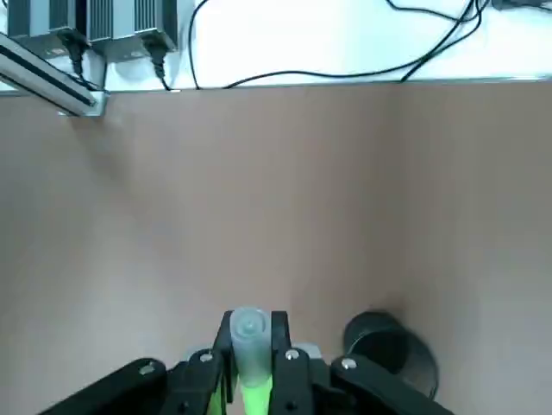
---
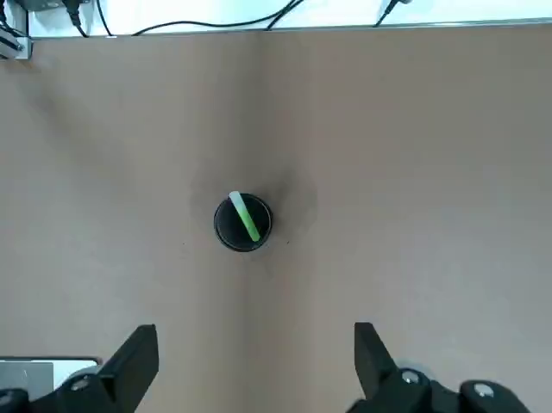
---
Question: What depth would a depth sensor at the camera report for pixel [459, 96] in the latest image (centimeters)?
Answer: 57.9

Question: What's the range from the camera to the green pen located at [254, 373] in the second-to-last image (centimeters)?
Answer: 13.2

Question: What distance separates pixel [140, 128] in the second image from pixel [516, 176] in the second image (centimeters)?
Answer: 67.4

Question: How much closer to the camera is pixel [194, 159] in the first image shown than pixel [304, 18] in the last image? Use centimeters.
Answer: 11.9

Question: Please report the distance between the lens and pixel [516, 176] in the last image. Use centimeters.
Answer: 57.3

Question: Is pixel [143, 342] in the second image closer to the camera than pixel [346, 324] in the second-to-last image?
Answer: yep

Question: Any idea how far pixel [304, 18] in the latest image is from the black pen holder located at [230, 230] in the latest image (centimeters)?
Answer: 40.6

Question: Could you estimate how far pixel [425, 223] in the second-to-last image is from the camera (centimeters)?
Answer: 41.7

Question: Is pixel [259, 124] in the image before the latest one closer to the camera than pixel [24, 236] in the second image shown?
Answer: yep

